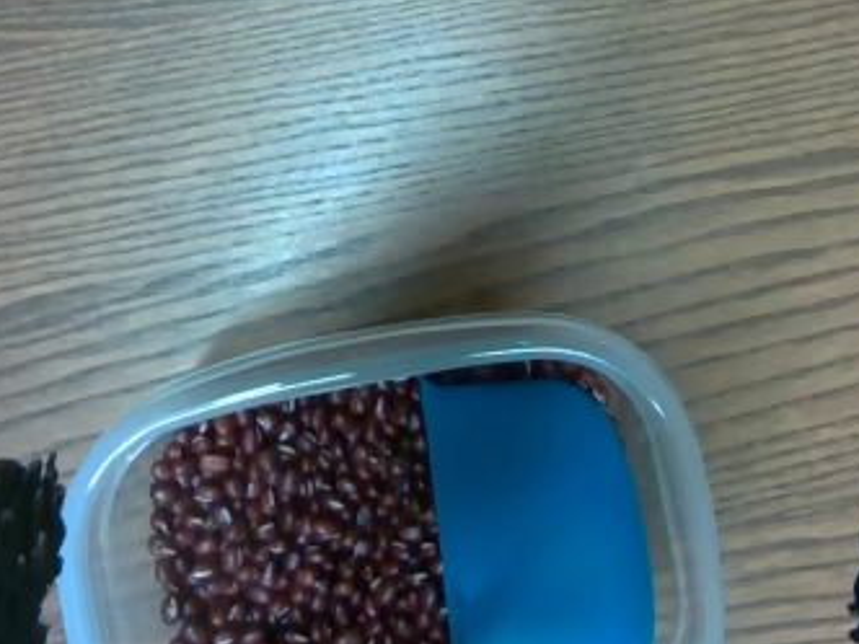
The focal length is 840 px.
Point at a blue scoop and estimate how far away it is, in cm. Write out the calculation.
Position in the image: (542, 528)
Edges: (441, 537), (641, 513)
Size in pixels = sqrt((641 - 441)**2 + (537 - 513)**2) = 201 px
Actual size ~ 4.8 cm
Depth = focal length * actual size / size in pixels = 840 * 4.8 / 201 = 20.1 cm
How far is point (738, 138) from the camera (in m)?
0.278
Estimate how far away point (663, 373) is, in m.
0.278
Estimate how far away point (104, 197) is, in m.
0.269
